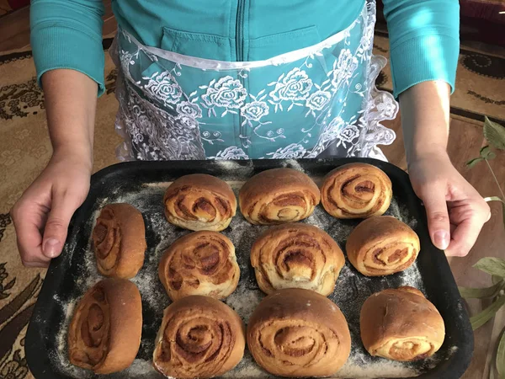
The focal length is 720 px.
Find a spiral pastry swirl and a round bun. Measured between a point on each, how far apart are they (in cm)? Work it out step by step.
Spiral pastry swirl: pixel (296, 258), depth ~ 71.4 cm
Round bun: pixel (106, 327), depth ~ 67.0 cm
Offset in the image plane ~ 18.9 cm
Depth offset = 71.4 - 67.0 = 4.4 cm
Straight-line distance = sqrt(offset in the image plane**2 + depth offset**2) = sqrt(18.9**2 + 4.4**2) = 19.4 cm
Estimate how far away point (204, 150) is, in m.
0.846
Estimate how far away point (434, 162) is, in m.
0.741
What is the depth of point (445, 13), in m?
0.782
